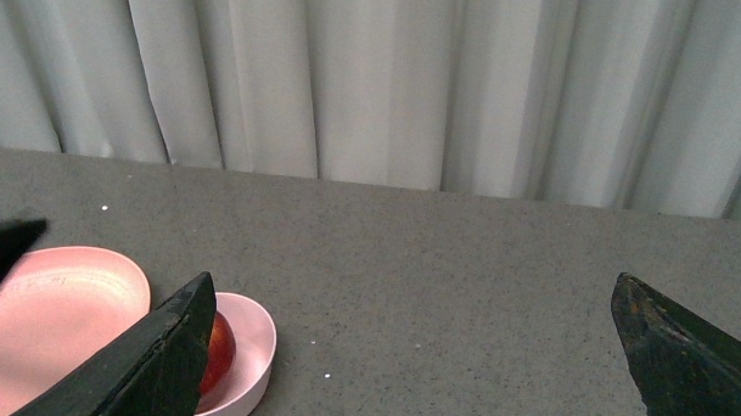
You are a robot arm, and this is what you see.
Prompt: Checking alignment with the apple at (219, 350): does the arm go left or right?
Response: Left.

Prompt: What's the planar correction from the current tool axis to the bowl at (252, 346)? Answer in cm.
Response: 10.9 cm to the left and 27.8 cm down.

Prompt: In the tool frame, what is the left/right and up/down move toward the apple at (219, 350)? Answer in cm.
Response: 11.9 cm to the left and 22.9 cm down.

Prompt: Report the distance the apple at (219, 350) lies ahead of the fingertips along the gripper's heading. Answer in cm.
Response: ~17.5 cm.

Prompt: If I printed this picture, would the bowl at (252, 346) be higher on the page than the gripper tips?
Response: No.

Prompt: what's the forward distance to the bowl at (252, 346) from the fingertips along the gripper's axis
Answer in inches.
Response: ~8.7 in.

